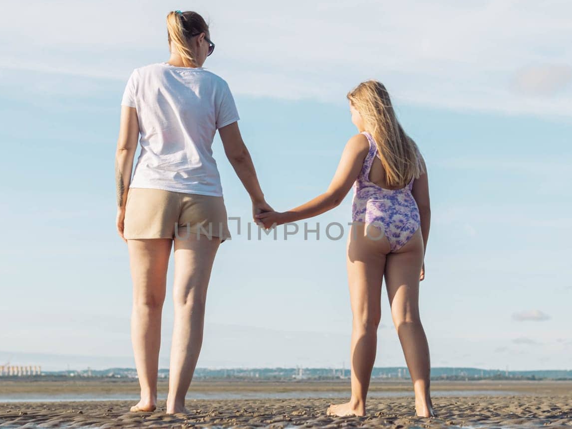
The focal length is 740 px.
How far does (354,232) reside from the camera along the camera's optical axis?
17.5ft

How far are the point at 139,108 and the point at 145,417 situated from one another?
2.12m

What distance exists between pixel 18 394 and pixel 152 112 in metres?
17.8

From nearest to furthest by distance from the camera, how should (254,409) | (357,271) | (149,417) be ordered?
(149,417) → (357,271) → (254,409)

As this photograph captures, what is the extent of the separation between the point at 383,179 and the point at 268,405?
393 cm

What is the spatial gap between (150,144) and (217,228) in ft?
2.49

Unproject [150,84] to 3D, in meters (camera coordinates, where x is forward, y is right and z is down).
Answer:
(5.17, -0.95, -0.91)

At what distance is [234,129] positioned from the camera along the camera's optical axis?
17.4ft

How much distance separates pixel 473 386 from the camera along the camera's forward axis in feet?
132

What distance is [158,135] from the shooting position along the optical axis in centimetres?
511

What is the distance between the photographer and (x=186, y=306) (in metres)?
4.91

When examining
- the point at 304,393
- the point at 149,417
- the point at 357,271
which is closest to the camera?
the point at 149,417

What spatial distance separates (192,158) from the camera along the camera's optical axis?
5.03 metres

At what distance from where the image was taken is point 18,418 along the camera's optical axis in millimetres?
4744

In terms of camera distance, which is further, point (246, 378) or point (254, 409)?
point (246, 378)

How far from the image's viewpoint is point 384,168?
5350 millimetres

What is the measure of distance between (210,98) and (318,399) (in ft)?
23.8

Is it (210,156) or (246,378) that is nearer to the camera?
(210,156)

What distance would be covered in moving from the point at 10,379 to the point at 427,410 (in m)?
49.8

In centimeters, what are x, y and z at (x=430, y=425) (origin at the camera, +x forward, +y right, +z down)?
(417, 83, 120)

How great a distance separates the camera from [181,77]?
5.17 m

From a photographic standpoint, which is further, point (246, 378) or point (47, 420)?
point (246, 378)

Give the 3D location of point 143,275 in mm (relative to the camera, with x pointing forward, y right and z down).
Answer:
(5057, -982, 422)
